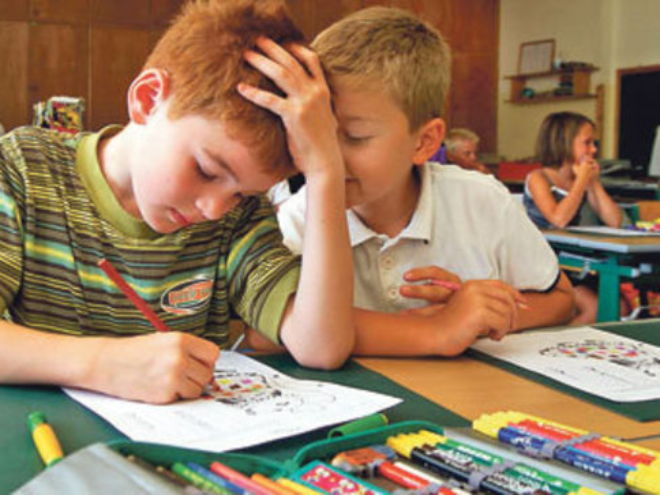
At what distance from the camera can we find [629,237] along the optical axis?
3104 millimetres

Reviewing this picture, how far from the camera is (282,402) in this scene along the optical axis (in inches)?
33.0

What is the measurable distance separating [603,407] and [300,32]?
0.59 metres

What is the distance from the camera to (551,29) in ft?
26.9

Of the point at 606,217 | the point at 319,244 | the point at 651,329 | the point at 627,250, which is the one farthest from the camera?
the point at 606,217

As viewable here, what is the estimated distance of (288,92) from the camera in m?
0.96

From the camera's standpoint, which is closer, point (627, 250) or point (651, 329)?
point (651, 329)

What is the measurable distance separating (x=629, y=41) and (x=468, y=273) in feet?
22.5

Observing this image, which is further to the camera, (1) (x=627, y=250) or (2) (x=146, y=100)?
(1) (x=627, y=250)

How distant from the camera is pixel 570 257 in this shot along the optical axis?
3228 mm

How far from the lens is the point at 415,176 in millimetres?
1452

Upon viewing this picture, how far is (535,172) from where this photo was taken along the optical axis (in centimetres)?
400

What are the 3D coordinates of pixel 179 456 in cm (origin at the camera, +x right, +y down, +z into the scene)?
(-11, 15, 57)

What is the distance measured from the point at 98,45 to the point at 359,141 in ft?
20.3

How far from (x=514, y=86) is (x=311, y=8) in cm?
236

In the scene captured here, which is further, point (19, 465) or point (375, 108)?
point (375, 108)

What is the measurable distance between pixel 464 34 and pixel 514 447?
8.04m

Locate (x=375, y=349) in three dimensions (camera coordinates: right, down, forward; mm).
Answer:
(62, 138, 1105)

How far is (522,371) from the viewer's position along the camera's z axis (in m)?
1.03

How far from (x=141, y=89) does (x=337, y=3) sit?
6.96 metres

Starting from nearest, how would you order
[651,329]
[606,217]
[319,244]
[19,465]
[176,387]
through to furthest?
[19,465]
[176,387]
[319,244]
[651,329]
[606,217]

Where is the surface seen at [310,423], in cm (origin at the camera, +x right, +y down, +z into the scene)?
(-2, 16, 76)

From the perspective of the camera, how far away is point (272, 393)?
0.88m
